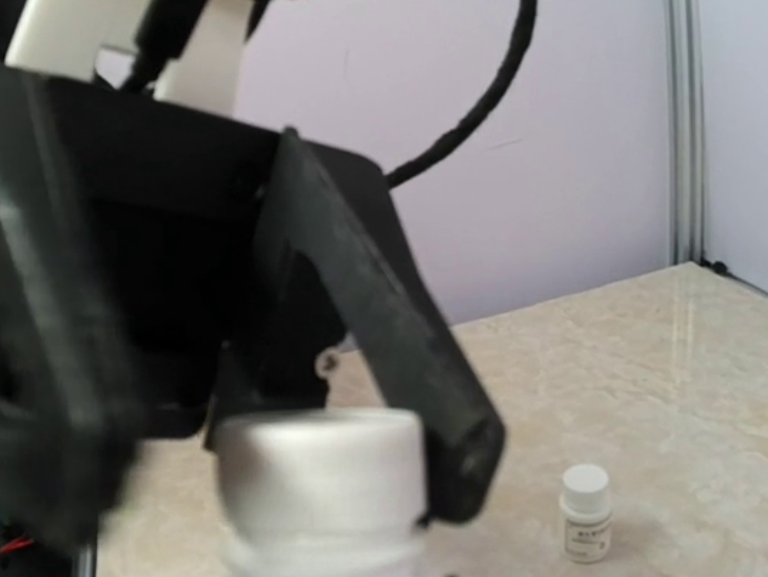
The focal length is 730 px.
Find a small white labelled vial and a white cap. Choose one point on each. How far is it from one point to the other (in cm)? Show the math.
Small white labelled vial: pixel (585, 503), depth ≈ 41.8 cm
White cap: pixel (333, 470), depth ≈ 7.6 cm
Offset in the image plane ≈ 21.1 cm
Depth offset = 41.8 − 7.6 = 34.2 cm
Straight-line distance = √(offset in the image plane² + depth offset²) = √(21.1² + 34.2²) = 40.2 cm
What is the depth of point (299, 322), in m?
0.134
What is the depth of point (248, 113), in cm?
72.1
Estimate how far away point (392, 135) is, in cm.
76.2
